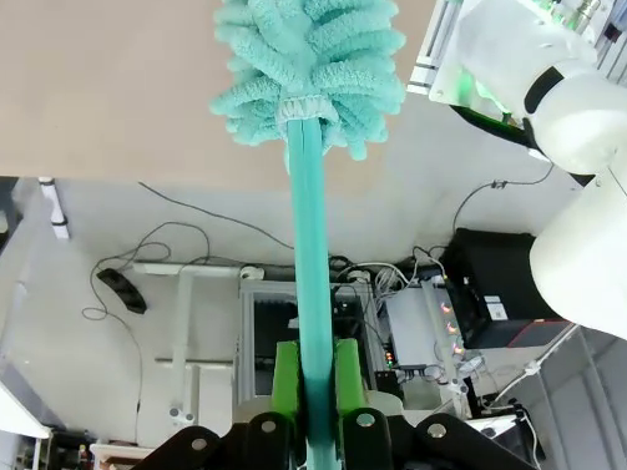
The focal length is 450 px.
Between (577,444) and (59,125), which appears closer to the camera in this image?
(59,125)

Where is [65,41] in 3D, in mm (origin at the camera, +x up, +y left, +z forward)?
(190, 239, 366)

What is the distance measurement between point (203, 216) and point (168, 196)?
0.17 m

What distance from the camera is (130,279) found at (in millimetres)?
2017

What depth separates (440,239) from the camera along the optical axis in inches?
76.74

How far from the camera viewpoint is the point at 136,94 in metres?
0.42

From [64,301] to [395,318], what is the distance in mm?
1696

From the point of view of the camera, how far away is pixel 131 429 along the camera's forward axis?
12.344 feet

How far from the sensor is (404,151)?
5.107 ft

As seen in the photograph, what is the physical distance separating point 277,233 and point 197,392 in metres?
1.56

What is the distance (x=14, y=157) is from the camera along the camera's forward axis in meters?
0.45

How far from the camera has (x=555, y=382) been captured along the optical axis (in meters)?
3.31

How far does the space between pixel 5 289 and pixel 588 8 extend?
103.20 inches

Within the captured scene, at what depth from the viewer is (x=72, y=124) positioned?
43.8cm

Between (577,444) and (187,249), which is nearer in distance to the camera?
(187,249)

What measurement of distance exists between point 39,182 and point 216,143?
140.5cm

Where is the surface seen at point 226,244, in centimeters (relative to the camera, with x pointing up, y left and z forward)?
(-4.2, 36.5, 187.1)

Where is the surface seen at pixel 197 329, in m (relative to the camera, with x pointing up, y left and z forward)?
(-0.513, 0.623, 2.351)

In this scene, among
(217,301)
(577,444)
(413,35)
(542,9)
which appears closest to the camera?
(413,35)

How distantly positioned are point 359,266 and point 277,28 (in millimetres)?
1921

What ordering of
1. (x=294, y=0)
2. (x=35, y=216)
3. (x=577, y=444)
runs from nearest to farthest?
1. (x=294, y=0)
2. (x=35, y=216)
3. (x=577, y=444)

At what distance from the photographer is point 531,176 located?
1.70 m
